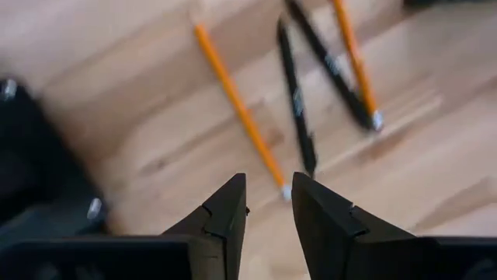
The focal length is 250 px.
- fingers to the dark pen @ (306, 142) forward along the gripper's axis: 4.9 in
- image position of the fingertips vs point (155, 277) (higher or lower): Higher
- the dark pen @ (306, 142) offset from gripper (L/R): 1.6 in to the right
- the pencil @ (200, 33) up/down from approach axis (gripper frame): 2.7 in up
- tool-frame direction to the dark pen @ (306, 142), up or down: Down
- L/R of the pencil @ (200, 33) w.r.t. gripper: Left
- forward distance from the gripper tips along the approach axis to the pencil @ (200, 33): 5.2 in
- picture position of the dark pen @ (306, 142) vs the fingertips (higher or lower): Higher
